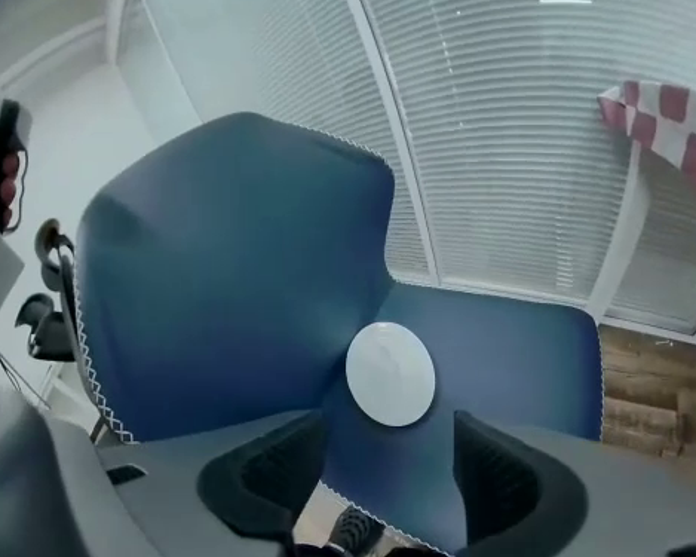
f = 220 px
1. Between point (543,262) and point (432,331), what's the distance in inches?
22.5
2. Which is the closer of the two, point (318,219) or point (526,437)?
point (526,437)
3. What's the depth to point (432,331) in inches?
13.6
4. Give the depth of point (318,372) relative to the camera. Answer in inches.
13.0
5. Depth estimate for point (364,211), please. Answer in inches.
14.4
